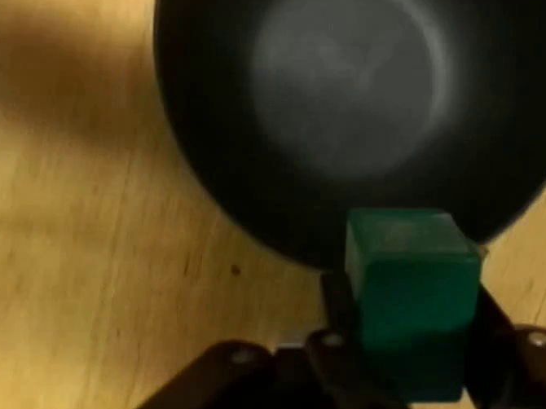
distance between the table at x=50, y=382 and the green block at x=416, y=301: 21.8 cm
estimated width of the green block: 2.8 cm
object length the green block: 5.1 cm
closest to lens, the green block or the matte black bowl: the green block
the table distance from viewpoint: 29.2 cm
